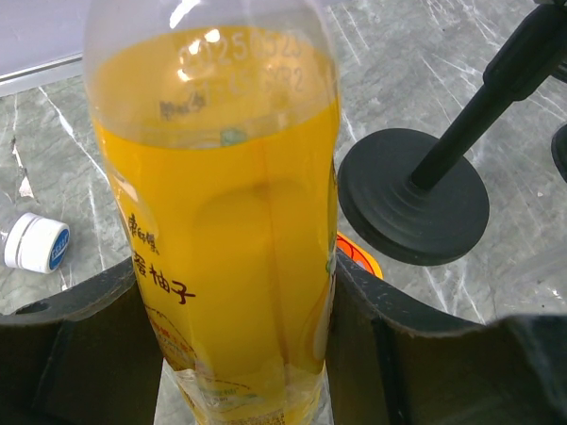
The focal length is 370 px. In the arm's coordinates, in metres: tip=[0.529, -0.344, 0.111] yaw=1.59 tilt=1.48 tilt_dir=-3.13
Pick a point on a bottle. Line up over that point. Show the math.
Bottle: pixel (211, 88)
Spot straight below the gripper: (237, 309)
Gap right in the picture ≈ -0.013 m
Gap up in the picture ≈ -0.019 m, after correcting for the viewing angle (in raw pixels, the point is above the landing spot)
Picture right, in the arm's axes = (cos(yaw), sin(yaw)) = (cos(1.59), sin(1.59)) = (-0.019, 1.000)
Picture up, in the arm's axes = (-sin(yaw), cos(yaw)) = (-1.000, -0.019)
Move = gap right · picture right + gap up · picture up = -0.013 · (-0.019, 1.000) + (-0.019) · (-1.000, -0.019) = (0.019, -0.013) m
Goal = tip + move = (0.529, -0.344) + (0.019, -0.013) = (0.548, -0.357) m
Distance to move = √(0.019² + (-0.013)²) = 0.023 m
Lined up before the move (within 0.02 m)? 0.023 ≥ 0.02, so no
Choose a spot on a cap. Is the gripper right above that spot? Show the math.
Cap: pixel (37, 240)
Spot straight below the gripper: (237, 309)
Gap right in the picture ≈ -0.111 m
Gap up in the picture ≈ 0.021 m
Picture right, in the arm's axes = (cos(yaw), sin(yaw)) = (cos(1.59), sin(1.59)) = (-0.019, 1.000)
Picture up, in the arm's axes = (-sin(yaw), cos(yaw)) = (-1.000, -0.019)
Move = gap right · picture right + gap up · picture up = -0.111 · (-0.019, 1.000) + 0.021 · (-1.000, -0.019) = (-0.019, -0.111) m
Goal = tip + move = (0.529, -0.344) + (-0.019, -0.111) = (0.510, -0.455) m
Distance to move = √((-0.019)² + (-0.111)²) = 0.113 m
Lined up (within 0.02 m)? 0.113 ≥ 0.02, so no
